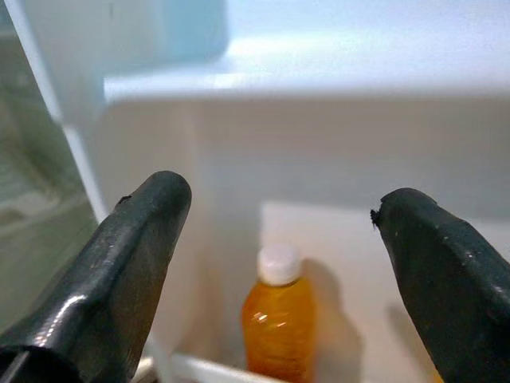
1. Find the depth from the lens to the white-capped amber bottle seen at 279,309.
23.6 centimeters.
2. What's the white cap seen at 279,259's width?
3.2 centimeters.
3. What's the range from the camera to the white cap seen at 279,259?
22.9 centimeters.
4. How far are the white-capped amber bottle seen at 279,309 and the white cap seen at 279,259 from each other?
3.9 centimeters.
